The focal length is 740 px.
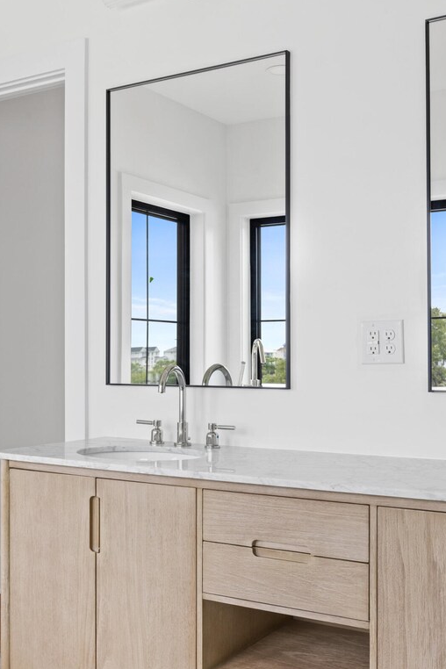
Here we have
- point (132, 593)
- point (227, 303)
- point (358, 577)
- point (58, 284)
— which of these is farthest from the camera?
point (58, 284)

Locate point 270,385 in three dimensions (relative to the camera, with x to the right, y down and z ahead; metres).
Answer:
(0.14, 0.15, 2.16)

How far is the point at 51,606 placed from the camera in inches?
78.2

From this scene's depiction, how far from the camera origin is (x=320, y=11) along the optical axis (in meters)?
2.12

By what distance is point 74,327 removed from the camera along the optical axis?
2548 millimetres

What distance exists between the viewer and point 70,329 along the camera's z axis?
2.56 meters

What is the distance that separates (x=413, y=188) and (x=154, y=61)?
1000 millimetres

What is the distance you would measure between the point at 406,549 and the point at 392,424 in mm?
520

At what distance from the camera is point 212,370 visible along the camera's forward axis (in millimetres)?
2220

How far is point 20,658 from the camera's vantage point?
80.3 inches

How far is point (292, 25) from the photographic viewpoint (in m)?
2.17

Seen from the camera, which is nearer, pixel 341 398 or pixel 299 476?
pixel 299 476

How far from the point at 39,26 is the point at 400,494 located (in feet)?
6.92

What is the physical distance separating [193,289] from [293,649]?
1.08 meters

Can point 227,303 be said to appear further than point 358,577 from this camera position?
Yes

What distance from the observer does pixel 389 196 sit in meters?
2.00

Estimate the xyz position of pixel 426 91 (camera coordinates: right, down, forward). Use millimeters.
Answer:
(527, -629, 1951)

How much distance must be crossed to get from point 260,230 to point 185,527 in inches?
35.4

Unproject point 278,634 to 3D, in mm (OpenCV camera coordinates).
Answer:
(155, 834, 2038)

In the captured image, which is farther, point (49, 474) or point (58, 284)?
point (58, 284)

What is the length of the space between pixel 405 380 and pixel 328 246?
1.41 feet

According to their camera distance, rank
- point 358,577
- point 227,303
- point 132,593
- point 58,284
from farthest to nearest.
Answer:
point 58,284, point 227,303, point 132,593, point 358,577

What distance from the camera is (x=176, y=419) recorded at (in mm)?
2338
